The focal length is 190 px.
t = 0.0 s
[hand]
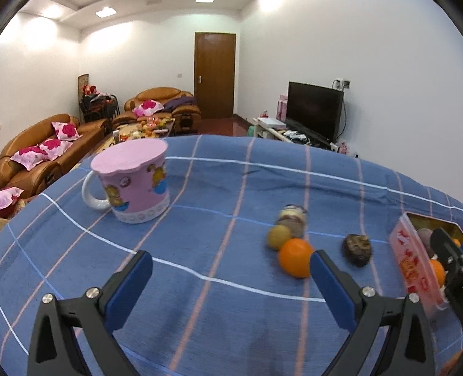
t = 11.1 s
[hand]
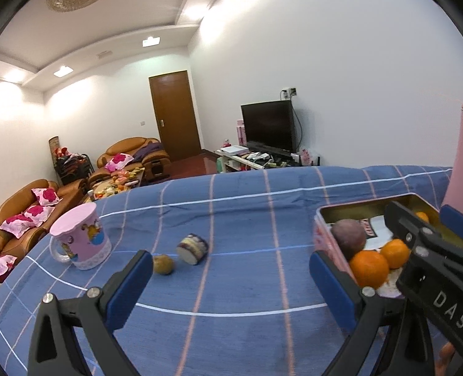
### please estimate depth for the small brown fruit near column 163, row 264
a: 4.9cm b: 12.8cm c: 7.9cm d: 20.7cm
d

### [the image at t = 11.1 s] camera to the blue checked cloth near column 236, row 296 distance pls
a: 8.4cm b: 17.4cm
b

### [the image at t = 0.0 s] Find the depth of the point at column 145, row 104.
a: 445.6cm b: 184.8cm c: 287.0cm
c

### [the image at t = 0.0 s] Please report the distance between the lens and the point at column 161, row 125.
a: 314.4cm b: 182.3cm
b

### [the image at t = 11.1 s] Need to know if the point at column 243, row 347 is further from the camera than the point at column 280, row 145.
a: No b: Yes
a

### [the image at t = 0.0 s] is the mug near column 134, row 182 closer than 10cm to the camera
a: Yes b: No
b

